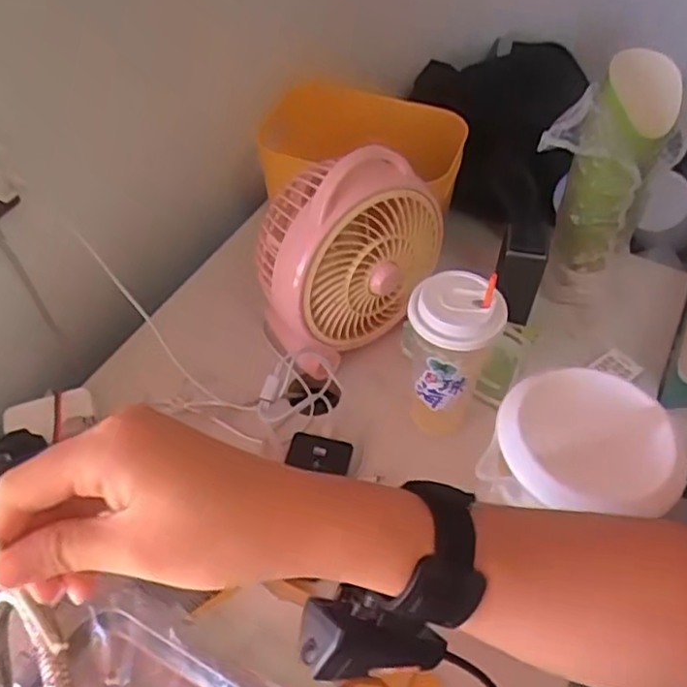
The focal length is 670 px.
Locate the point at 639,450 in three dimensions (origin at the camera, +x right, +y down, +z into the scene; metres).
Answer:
(0.208, 0.075, 0.468)

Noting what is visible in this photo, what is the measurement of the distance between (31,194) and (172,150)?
310 millimetres

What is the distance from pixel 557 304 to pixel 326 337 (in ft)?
1.076

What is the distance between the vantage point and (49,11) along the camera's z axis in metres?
0.956

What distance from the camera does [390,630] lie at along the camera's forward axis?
1.014 feet

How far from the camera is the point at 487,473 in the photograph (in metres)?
0.479

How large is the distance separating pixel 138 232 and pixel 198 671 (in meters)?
0.972

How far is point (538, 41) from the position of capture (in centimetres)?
103.6

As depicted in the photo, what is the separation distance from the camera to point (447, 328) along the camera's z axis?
1.948 feet

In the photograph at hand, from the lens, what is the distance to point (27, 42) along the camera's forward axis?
3.269ft

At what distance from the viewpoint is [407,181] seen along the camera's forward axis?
702 mm

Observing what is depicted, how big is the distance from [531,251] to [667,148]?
0.174m

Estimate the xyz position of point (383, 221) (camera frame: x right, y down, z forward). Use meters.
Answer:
(0.041, -0.126, 0.690)

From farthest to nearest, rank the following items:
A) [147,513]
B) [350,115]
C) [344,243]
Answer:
[350,115], [344,243], [147,513]

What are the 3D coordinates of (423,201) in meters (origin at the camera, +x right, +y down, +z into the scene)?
(0.087, -0.155, 0.727)

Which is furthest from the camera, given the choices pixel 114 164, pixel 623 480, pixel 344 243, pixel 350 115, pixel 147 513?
pixel 114 164

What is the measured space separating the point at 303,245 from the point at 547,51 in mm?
590

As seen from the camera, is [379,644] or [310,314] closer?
[379,644]

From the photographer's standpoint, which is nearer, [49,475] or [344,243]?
[49,475]

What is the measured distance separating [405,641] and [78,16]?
3.129 ft

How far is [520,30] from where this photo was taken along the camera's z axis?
1.002m

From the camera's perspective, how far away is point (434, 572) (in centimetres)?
28.4

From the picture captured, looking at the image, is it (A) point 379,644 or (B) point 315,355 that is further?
(B) point 315,355
